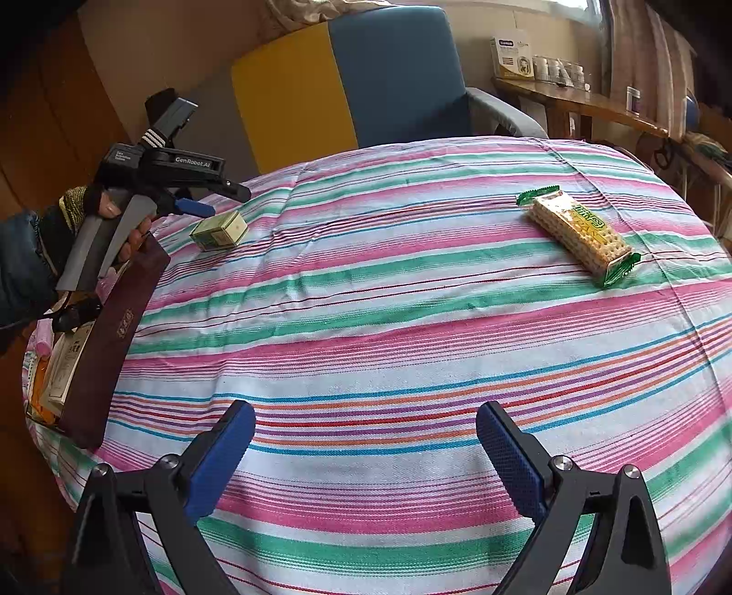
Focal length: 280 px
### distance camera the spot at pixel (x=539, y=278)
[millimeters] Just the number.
156

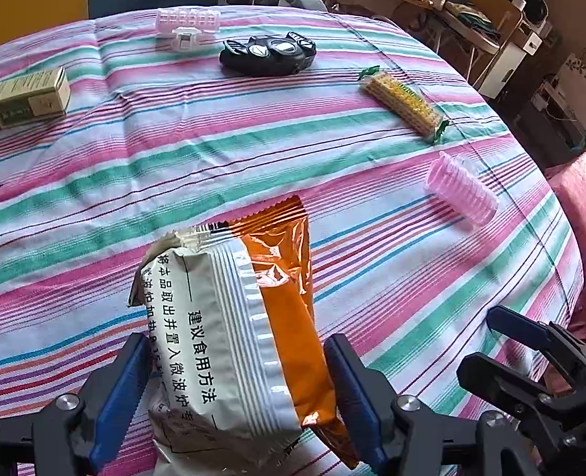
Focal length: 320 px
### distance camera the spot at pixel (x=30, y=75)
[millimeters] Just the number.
160

